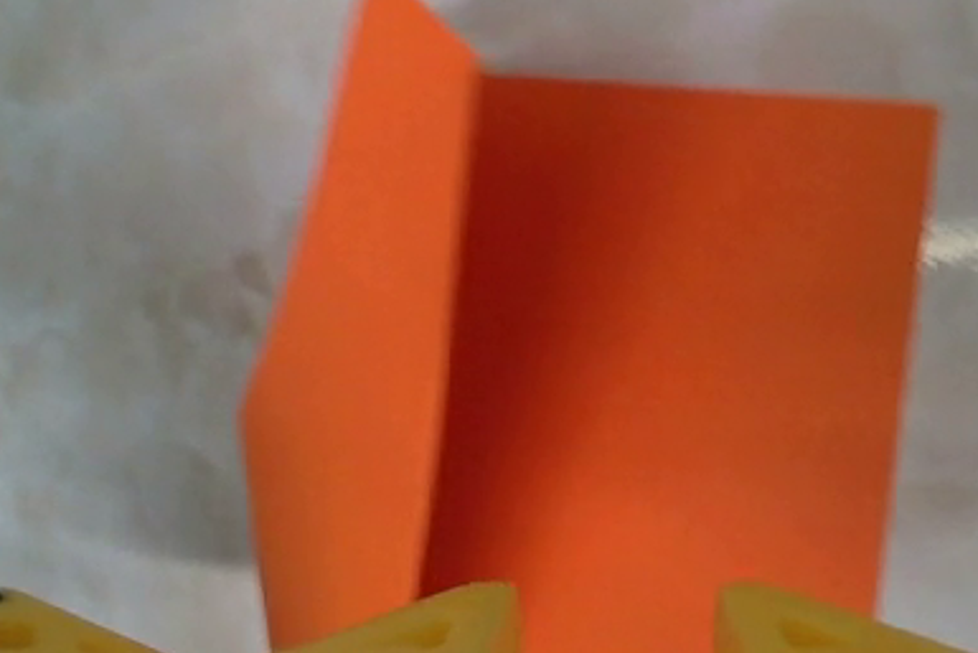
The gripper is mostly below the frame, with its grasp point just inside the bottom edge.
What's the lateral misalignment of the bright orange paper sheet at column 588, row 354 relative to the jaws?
0.4 cm to the left
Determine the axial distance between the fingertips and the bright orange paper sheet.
5.8 cm
